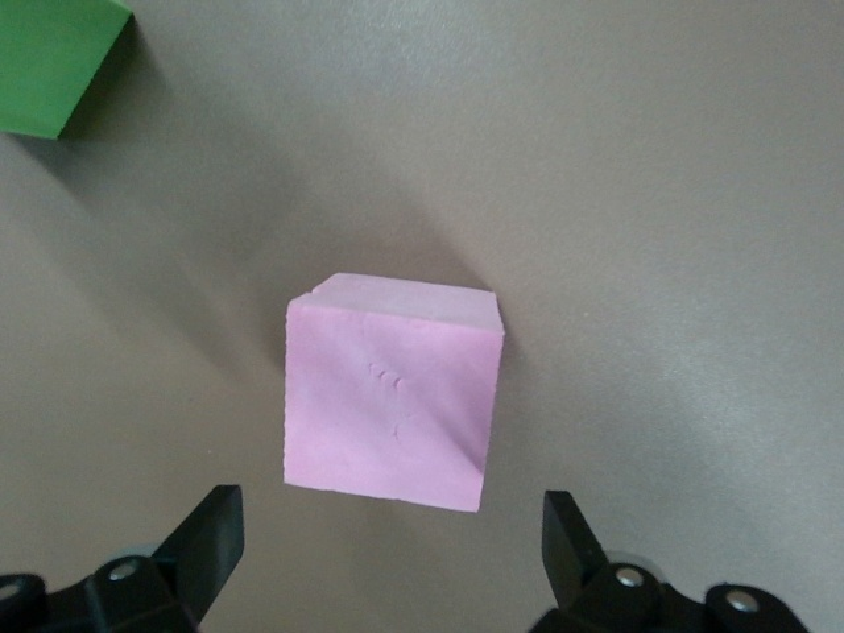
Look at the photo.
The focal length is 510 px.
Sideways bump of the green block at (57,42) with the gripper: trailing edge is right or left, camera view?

Right.

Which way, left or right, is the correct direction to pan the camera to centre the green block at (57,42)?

Left.

